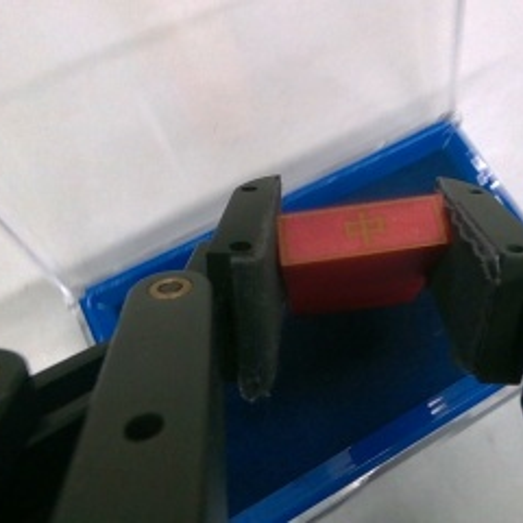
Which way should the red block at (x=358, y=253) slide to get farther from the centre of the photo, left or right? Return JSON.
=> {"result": "right"}
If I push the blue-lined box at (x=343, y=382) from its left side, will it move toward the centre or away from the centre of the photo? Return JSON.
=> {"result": "away from the centre"}
